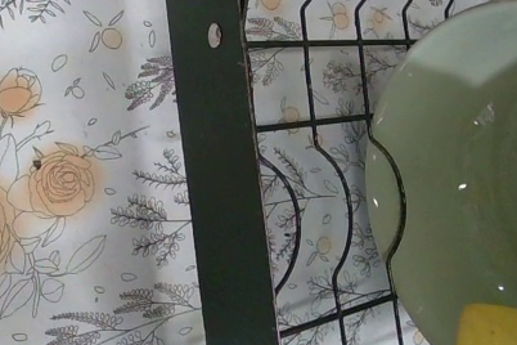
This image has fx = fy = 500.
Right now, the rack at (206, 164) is 9.7 centimetres from the gripper tips.
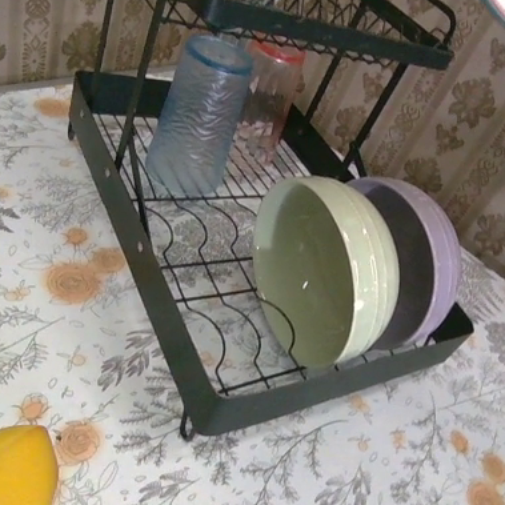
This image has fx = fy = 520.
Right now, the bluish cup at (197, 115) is 44.9 centimetres from the gripper tips.
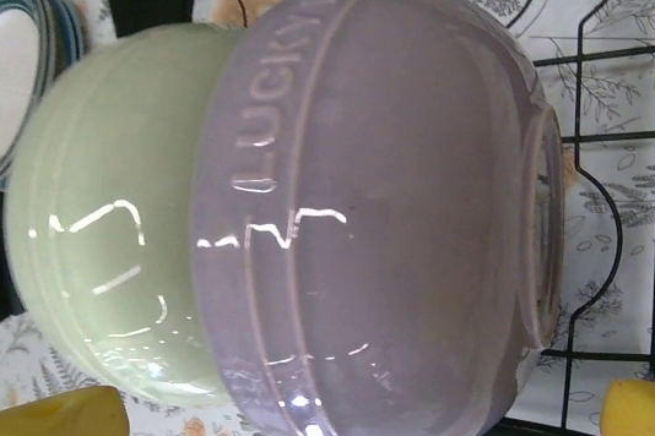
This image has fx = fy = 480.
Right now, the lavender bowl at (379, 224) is 3.6 centimetres from the gripper tips.
